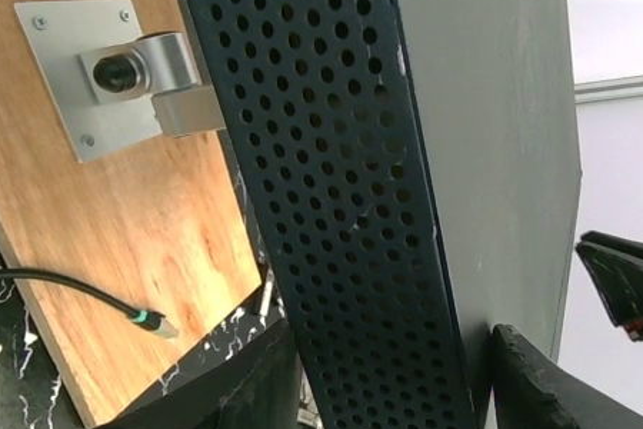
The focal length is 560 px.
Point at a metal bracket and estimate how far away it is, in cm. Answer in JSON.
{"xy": [125, 87], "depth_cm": 35.9}
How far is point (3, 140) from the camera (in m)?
0.322
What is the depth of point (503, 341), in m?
0.126
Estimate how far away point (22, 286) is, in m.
0.336
